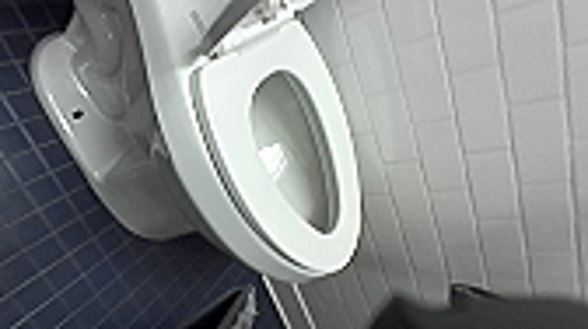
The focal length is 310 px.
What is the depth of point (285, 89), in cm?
55.0
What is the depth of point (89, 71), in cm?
62.8
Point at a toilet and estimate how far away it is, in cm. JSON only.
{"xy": [183, 85], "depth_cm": 37.1}
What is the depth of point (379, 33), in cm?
58.5
